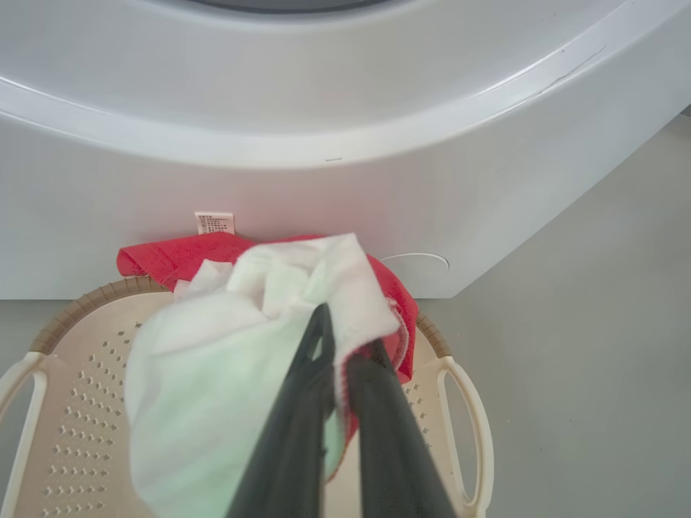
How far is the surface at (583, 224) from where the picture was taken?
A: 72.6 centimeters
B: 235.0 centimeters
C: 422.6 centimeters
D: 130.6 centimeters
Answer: A
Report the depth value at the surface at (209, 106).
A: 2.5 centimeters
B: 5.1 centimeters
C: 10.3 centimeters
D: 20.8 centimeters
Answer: D
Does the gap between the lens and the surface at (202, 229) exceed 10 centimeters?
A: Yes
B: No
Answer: A
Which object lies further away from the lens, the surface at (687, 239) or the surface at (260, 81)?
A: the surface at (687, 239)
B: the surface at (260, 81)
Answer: A
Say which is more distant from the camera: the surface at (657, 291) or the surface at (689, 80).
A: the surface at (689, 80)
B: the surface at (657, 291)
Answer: B
